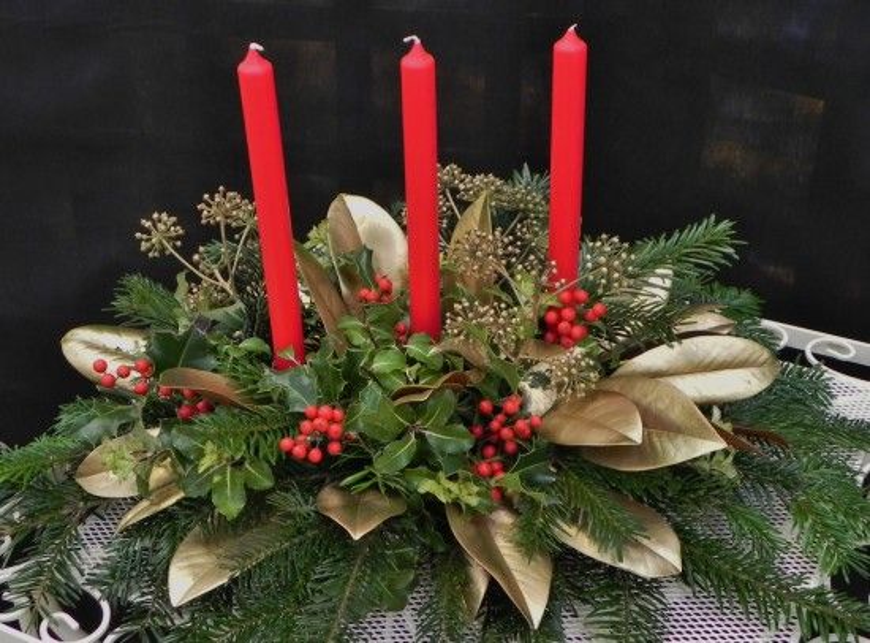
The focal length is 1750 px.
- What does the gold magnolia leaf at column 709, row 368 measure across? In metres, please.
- 0.046m
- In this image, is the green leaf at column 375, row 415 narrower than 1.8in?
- yes
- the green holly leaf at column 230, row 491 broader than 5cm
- no
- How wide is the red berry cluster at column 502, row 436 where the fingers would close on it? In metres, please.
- 0.037m
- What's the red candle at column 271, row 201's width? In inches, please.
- 0.7in
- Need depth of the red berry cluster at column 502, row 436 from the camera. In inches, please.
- 45.9in
